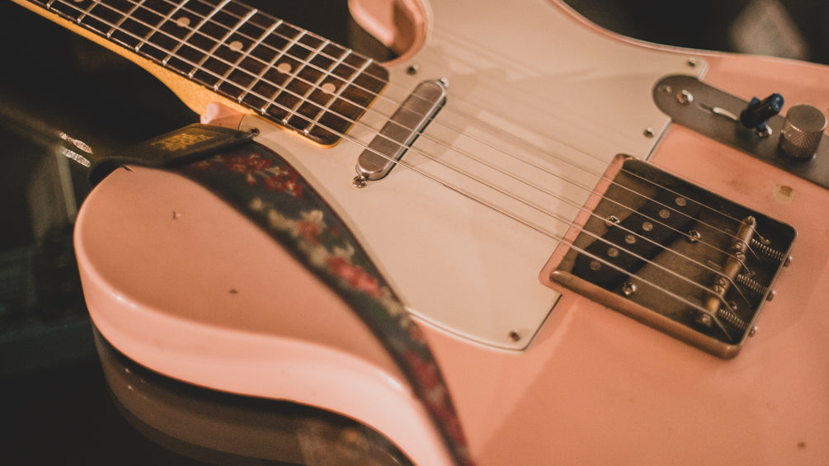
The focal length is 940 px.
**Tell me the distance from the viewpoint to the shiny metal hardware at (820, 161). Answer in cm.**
45.2

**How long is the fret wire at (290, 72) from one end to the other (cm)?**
4.4

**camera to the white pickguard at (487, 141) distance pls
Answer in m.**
0.452

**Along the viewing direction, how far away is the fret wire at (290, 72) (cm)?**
46.3

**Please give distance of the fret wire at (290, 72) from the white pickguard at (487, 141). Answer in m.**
0.103

